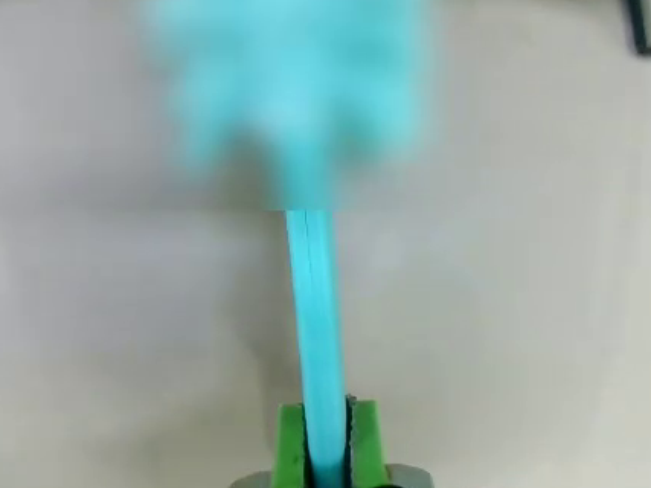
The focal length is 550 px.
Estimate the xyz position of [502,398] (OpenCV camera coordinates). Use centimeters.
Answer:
(7.0, 6.0, 20.4)

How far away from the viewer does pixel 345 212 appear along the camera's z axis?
0.613 ft

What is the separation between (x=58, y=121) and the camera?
166 millimetres

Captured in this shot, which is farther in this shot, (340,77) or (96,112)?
(96,112)

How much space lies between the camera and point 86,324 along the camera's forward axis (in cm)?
17.1

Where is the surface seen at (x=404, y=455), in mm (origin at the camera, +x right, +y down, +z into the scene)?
(31, 79, 197)

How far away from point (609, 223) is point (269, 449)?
16.2 centimetres

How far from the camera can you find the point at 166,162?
0.571 ft

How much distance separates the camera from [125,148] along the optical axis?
17.1 centimetres

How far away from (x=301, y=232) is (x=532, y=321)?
120 millimetres

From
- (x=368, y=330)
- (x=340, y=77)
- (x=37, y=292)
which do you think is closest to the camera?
(x=340, y=77)

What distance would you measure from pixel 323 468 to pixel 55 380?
4.08 inches

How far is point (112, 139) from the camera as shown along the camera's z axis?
0.170 metres

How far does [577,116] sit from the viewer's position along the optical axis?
0.205 metres

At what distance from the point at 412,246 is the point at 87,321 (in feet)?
0.374

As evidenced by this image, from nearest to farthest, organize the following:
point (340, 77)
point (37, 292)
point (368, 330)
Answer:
point (340, 77), point (37, 292), point (368, 330)

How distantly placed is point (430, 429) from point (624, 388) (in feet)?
0.316

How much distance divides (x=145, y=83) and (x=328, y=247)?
0.298ft

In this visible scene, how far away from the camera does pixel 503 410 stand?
20.4 cm

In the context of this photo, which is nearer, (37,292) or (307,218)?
(307,218)

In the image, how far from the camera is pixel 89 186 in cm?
16.9

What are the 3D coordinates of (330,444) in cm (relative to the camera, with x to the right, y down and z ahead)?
(0.1, 4.7, 12.3)

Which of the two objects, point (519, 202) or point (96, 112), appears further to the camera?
point (519, 202)
